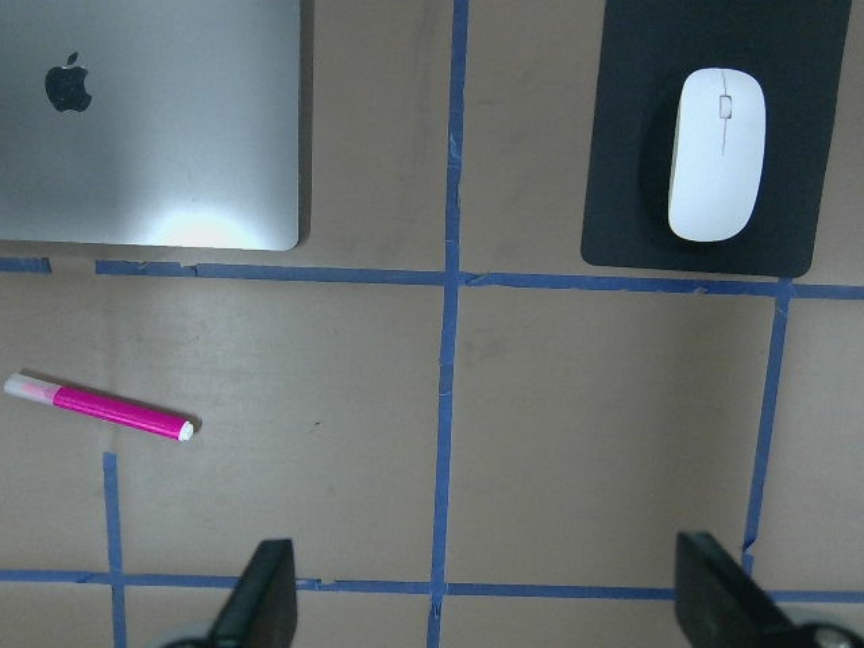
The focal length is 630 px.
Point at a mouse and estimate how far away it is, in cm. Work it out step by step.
Location: (718, 154)
Edge pixels: (710, 242), (726, 68)
Size in pixels = √((726 - 710)² + (242 - 68)²) = 175 px
Physical size ≈ 11.3 cm
Depth = focal length × physical size / size in pixels = 630 × 11.3 / 175 = 40.7 cm
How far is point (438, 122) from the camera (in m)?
0.42
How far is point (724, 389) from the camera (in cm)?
45.9
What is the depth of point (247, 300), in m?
0.44
